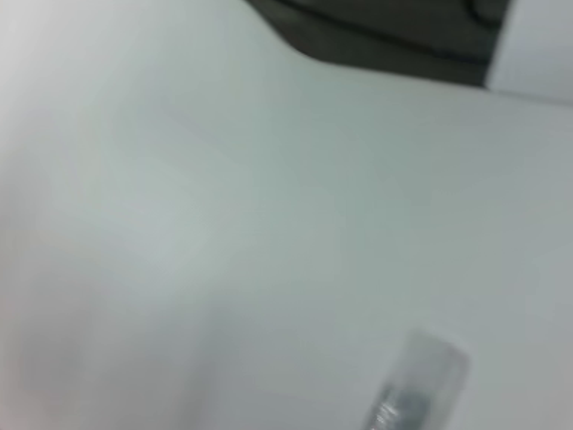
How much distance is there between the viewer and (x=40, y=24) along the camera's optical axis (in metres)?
0.399

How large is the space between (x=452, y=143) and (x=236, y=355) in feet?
0.355

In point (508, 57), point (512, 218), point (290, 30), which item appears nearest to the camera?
point (512, 218)

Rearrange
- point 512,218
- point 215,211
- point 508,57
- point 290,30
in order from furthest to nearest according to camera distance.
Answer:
point 290,30 → point 508,57 → point 215,211 → point 512,218

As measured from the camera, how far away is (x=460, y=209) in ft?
1.019

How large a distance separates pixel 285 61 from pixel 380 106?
1.73 inches

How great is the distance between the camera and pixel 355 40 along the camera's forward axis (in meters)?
1.257

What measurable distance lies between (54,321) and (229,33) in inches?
5.40

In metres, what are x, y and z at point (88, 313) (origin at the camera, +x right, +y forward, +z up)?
(-0.079, 0.361, -0.040)

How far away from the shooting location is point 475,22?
3.927ft

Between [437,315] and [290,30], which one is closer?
[437,315]

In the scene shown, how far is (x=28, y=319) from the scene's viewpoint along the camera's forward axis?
371 mm

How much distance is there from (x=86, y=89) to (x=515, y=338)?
203 mm

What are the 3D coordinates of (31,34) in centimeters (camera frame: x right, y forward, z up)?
(-11.5, 39.9, 8.1)

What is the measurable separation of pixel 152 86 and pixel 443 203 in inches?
5.19

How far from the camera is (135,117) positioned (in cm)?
36.9

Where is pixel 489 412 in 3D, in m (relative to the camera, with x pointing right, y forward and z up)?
(0.064, 0.294, -0.062)

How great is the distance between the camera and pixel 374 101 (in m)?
0.331

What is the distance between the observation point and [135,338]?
0.350 metres

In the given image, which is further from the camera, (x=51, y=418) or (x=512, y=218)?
(x=51, y=418)

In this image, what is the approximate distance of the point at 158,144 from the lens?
1.190 feet

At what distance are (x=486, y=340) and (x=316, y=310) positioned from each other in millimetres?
59
